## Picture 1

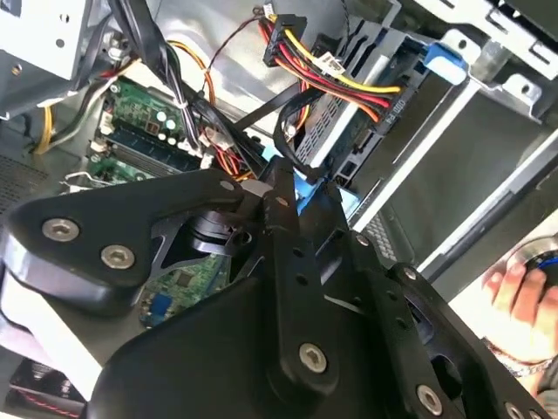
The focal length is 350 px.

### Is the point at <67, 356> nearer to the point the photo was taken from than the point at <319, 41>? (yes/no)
yes

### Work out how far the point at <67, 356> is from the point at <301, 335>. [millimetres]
43mm

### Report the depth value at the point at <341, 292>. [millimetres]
103mm

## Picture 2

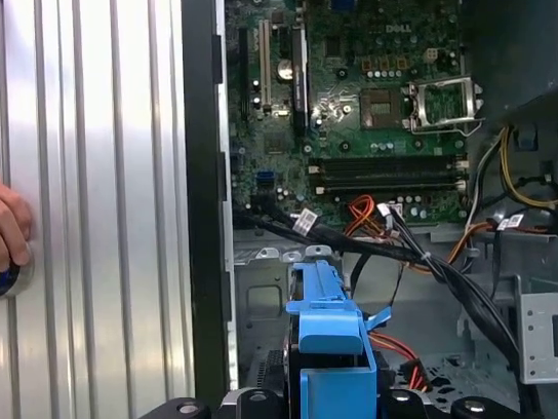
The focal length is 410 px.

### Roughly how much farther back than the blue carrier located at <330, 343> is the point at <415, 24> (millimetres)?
303mm

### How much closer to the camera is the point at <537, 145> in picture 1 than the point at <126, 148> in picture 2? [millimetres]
285mm

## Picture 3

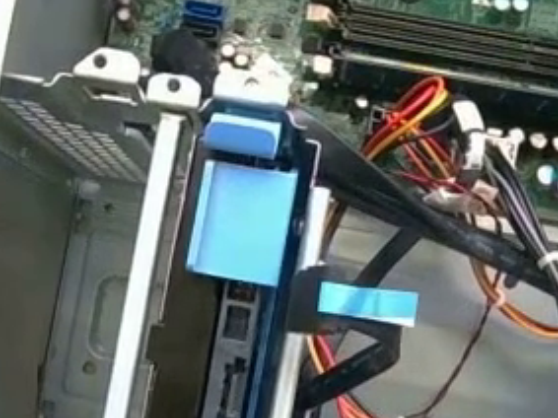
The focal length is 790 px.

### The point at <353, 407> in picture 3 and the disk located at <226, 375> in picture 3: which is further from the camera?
the point at <353, 407> in picture 3

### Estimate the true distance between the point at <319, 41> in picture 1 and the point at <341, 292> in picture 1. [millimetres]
206mm

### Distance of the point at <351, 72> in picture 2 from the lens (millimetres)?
417mm

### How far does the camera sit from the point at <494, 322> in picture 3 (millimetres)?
335mm

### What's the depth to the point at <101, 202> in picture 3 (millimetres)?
339mm

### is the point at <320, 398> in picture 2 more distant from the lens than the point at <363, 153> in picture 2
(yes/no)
no

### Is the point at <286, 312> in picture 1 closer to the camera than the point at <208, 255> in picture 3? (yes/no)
yes

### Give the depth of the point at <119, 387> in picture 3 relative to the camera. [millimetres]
181mm

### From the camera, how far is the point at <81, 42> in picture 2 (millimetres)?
440mm

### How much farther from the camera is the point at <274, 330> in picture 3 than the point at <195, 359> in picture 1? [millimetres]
127mm

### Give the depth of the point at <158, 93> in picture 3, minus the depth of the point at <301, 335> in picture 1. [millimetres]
120mm

